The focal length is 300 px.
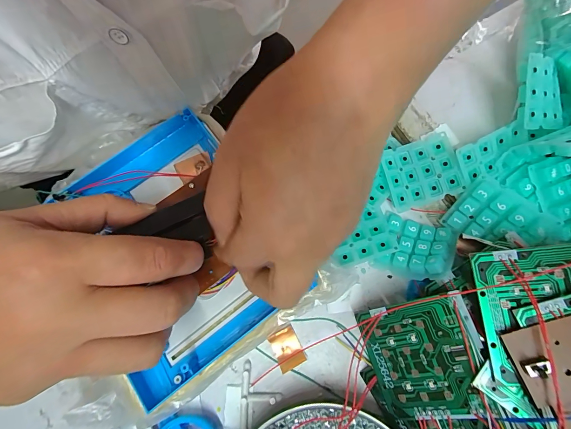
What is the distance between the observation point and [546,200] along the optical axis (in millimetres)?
199

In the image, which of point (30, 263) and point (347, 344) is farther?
point (347, 344)

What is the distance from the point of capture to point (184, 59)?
205 mm

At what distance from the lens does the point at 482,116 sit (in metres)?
0.24

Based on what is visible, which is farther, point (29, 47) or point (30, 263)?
point (29, 47)

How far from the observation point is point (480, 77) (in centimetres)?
25.4

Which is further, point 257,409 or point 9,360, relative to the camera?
point 257,409

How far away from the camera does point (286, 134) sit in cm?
11.4

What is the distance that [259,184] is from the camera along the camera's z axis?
0.393ft

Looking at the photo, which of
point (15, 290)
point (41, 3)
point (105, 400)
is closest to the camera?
point (15, 290)

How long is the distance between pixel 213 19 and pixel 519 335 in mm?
275

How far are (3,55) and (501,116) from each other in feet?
1.14

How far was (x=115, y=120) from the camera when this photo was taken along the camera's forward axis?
246 millimetres

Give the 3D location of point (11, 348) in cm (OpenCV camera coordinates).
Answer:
(-10.2, 5.0, 12.1)

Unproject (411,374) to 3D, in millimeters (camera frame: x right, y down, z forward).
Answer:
(84, 106, 198)

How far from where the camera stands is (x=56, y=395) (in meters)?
0.24

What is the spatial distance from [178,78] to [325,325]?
0.21 m

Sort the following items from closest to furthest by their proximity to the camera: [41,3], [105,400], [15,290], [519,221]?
1. [15,290]
2. [41,3]
3. [519,221]
4. [105,400]

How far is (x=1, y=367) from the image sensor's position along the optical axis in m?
0.12

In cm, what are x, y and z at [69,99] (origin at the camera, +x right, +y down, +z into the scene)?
(-14.4, -7.8, 20.5)

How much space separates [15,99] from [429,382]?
0.32 metres

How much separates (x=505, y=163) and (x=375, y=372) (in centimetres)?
18.1

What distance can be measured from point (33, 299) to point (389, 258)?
20.6cm
